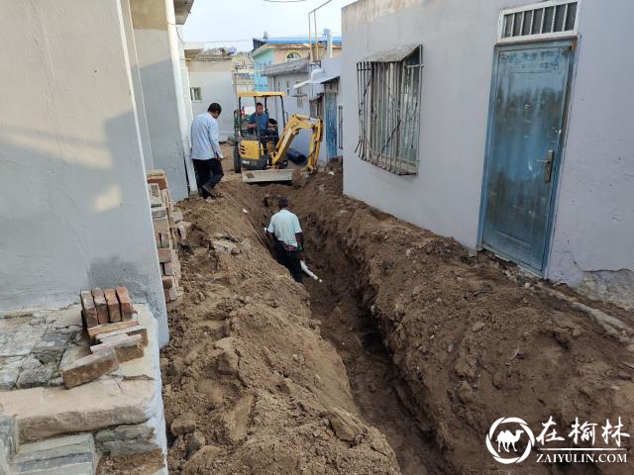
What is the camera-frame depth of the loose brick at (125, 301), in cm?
304.9
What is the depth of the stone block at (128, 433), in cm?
250.8
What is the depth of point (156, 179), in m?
5.424
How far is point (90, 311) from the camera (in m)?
2.963
